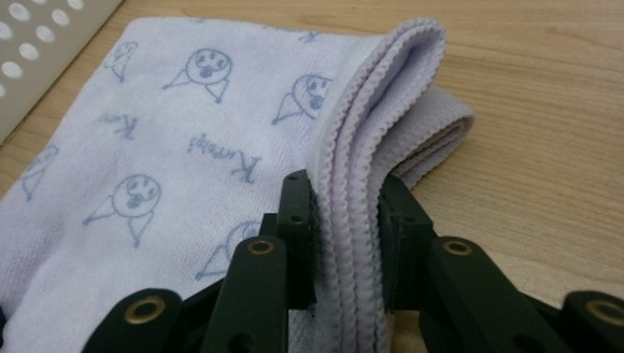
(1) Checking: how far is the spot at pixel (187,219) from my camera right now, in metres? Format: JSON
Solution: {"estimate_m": 0.106}
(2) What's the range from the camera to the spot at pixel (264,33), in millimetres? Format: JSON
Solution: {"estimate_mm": 131}
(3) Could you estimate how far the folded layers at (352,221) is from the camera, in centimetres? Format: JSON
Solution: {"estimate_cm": 7.9}
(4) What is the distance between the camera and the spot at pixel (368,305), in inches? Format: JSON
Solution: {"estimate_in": 3.0}
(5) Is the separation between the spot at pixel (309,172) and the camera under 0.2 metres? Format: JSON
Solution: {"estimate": true}
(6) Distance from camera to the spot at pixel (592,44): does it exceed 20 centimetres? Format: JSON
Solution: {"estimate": false}
